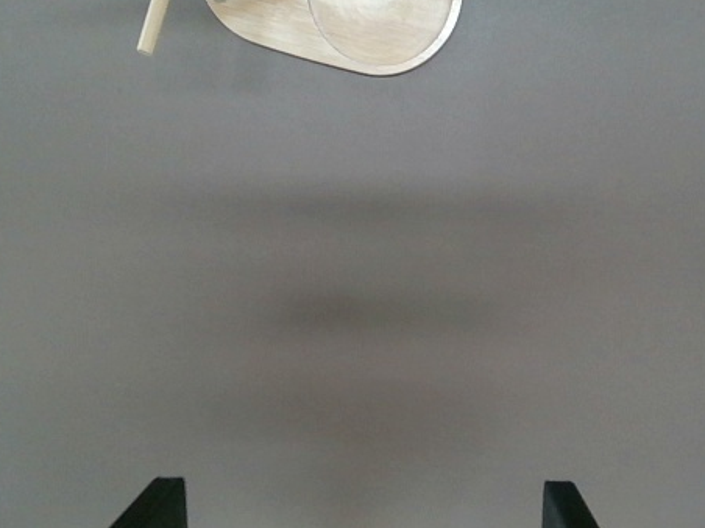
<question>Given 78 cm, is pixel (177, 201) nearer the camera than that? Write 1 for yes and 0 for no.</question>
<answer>1</answer>
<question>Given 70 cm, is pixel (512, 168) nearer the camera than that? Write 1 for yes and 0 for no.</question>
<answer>1</answer>
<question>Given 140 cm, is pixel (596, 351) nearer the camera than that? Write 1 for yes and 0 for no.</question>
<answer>1</answer>
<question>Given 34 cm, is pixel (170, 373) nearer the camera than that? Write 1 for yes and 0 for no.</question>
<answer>0</answer>
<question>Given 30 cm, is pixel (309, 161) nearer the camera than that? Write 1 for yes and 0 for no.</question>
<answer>0</answer>
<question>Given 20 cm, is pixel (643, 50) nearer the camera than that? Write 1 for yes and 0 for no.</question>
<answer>0</answer>
